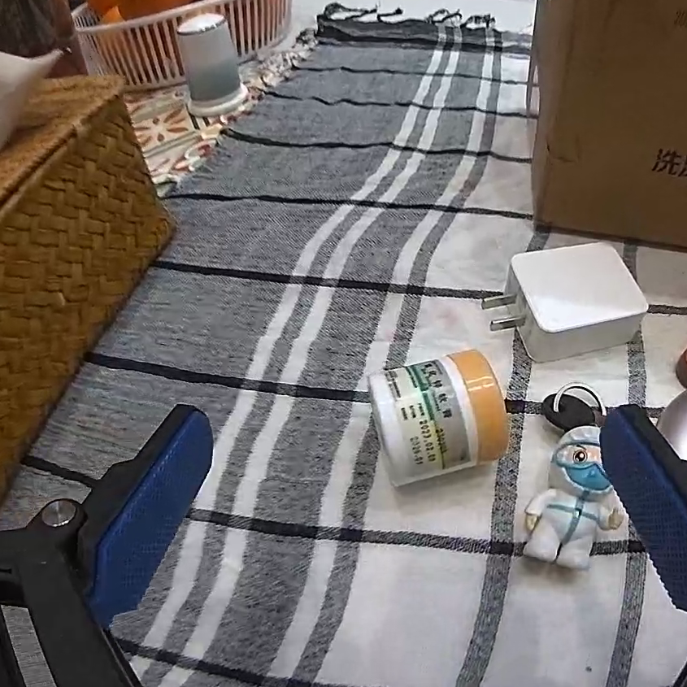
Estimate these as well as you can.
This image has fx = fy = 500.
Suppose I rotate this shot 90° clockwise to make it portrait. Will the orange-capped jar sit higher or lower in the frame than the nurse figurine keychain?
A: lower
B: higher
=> B
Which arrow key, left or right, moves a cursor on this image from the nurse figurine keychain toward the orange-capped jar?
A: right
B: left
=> B
